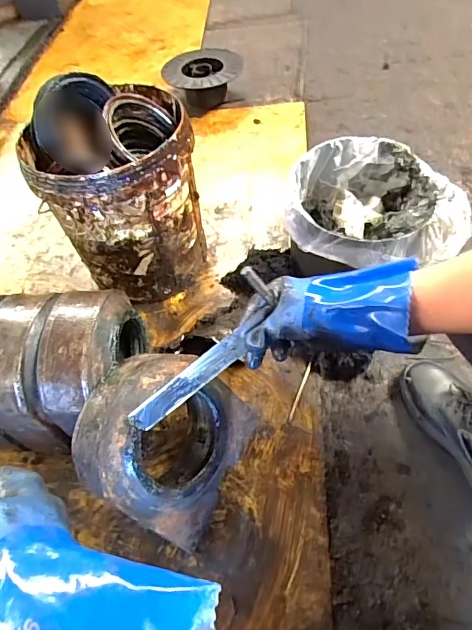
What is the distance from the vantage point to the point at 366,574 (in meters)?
0.641

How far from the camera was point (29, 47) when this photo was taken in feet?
5.652

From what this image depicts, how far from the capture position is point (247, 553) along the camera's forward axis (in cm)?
66.8

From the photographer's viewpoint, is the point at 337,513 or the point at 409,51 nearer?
the point at 337,513

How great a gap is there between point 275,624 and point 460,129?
1380 mm

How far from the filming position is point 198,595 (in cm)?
19.3

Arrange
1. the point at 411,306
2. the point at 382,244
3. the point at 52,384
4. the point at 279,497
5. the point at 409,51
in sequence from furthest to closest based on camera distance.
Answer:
the point at 409,51 > the point at 382,244 > the point at 279,497 > the point at 52,384 > the point at 411,306

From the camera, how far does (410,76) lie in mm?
1553

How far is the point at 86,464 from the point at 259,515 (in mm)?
289

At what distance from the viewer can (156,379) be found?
0.592 metres

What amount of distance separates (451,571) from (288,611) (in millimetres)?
238

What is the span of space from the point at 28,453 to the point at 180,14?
2.005 metres

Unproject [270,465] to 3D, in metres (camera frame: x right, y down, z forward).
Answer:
(0.059, 0.253, 0.741)

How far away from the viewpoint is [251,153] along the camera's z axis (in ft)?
4.147

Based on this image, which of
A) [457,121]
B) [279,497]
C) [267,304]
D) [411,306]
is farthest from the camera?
[457,121]

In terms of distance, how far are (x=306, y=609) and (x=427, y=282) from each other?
0.497m

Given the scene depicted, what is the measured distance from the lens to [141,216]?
783 mm

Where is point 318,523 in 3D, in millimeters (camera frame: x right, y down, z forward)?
(128, 322, 683)

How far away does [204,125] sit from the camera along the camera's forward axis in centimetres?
140.7

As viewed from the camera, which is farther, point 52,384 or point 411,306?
point 52,384

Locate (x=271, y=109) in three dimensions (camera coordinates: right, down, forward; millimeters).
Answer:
(117, -676, 1450)

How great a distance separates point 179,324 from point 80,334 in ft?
1.031
